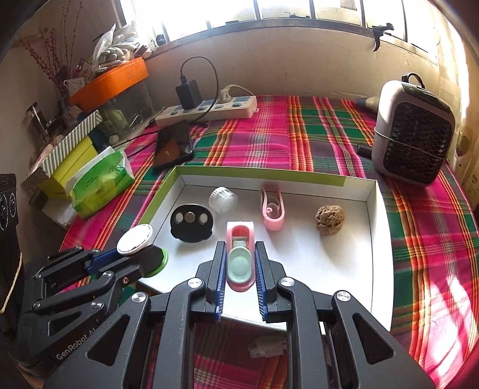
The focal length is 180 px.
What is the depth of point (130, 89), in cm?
40.3
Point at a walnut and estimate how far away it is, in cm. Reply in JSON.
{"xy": [329, 220], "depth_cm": 14.8}
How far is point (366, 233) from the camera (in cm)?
15.4
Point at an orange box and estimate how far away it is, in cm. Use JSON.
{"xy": [110, 82], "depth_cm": 31.1}
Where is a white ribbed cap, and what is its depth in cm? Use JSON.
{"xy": [222, 199], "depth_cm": 19.0}
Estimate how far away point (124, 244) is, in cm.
11.6
